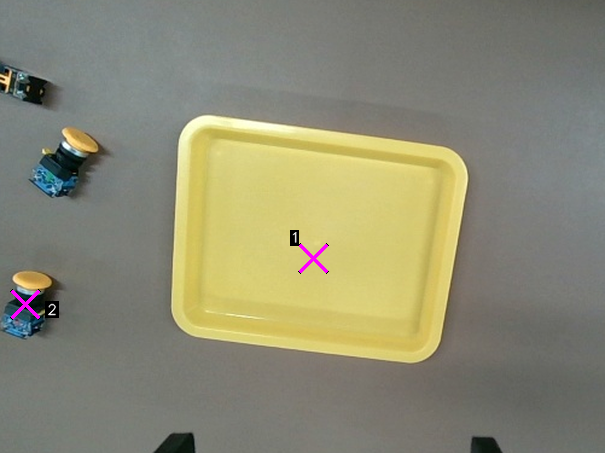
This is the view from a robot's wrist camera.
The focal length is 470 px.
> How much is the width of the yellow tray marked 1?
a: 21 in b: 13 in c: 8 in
b
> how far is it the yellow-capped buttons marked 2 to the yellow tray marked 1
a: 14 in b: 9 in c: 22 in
a
